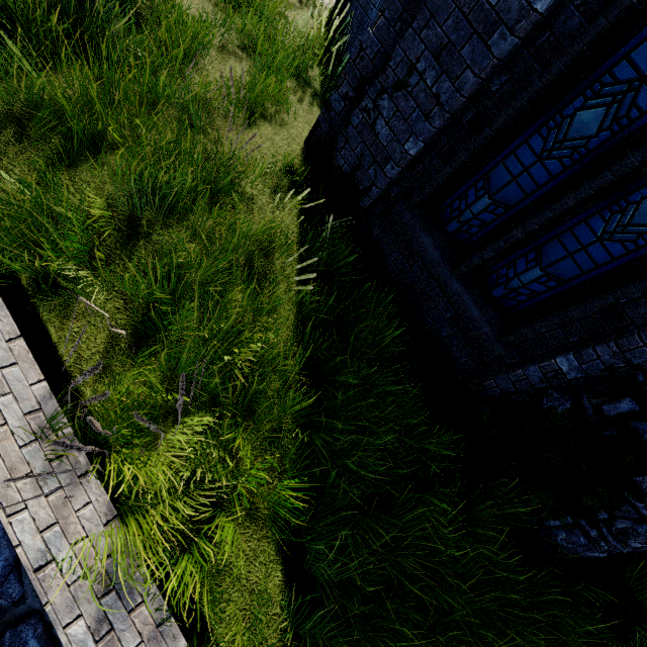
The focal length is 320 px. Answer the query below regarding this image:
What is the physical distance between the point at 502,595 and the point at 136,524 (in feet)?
11.8

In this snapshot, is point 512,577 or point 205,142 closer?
point 512,577

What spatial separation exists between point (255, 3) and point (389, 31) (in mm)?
3626

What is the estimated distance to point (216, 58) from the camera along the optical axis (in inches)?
184

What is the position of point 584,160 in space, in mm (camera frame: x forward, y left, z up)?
(3070, -2480, 1550)

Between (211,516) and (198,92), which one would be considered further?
(198,92)

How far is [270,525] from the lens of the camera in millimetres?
2869

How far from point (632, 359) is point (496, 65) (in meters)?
3.08

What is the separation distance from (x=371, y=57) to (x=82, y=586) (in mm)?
5648

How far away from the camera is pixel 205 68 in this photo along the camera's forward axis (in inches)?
186

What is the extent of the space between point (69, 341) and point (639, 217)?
5117mm

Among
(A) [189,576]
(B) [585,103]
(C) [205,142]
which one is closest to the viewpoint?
(A) [189,576]

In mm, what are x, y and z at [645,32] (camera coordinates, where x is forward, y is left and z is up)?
(2566, -2554, 2306)

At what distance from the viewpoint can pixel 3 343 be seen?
2350mm

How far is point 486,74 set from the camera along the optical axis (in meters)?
3.10

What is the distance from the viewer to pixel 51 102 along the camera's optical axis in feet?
9.81

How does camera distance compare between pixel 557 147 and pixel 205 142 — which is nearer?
pixel 557 147

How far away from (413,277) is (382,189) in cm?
127

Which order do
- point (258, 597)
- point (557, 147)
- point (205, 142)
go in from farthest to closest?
1. point (205, 142)
2. point (557, 147)
3. point (258, 597)

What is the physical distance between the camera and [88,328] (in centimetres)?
278

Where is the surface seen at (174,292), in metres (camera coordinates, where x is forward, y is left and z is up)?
(3.13, 1.44, 0.30)

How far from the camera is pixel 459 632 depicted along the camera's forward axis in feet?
9.30

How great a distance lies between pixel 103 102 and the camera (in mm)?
3553
